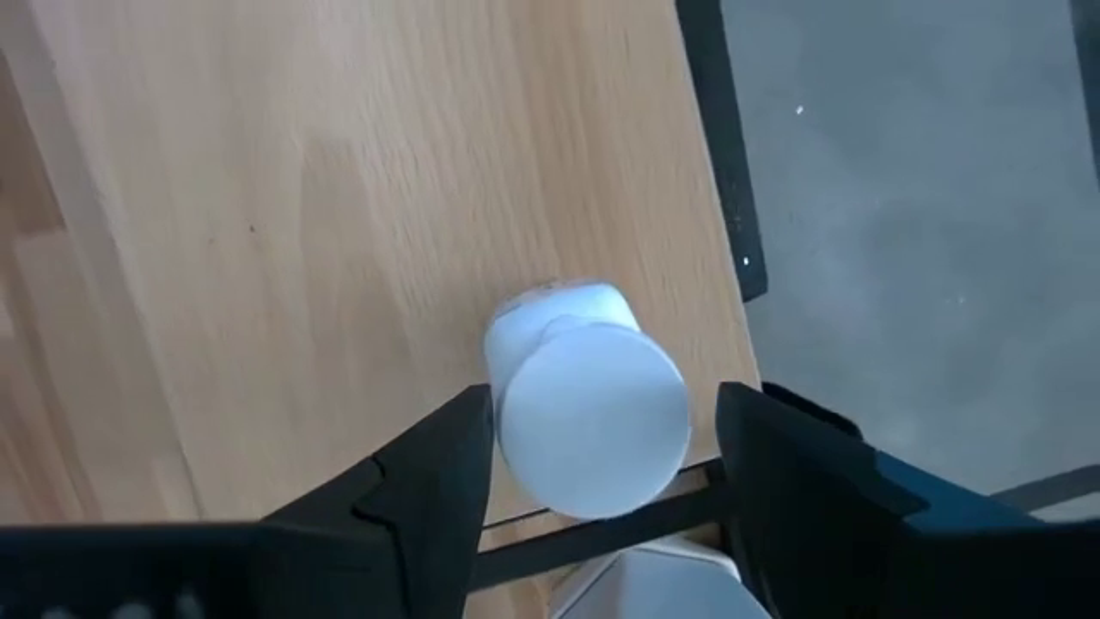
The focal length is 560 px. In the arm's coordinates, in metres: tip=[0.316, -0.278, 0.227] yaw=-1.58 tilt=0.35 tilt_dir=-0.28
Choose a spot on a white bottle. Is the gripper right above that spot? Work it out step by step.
White bottle: pixel (585, 404)
Going straight down, the gripper lands at: (614, 403)
Error right in the picture ≈ -0.006 m
Error up in the picture ≈ 0.001 m
Picture right, in the arm's axes = (cos(yaw), sin(yaw)) = (cos(-1.58), sin(-1.58)) = (-0.009, -1.000)
Picture up, in the arm's axes = (-sin(yaw), cos(yaw)) = (1.000, -0.009)
Move = error right * picture right + error up * picture up = -0.006 * (-0.009, -1.000) + 0.001 * (1.000, -0.009) = (0.001, 0.006) m
Target = tip + move = (0.316, -0.278) + (0.001, 0.006) = (0.317, -0.272) m
Distance to move = sqrt(0.001^2 + 0.006^2) = 0.006 m
Lined up (within 0.02 m)? 0.006 < 0.02, so yes
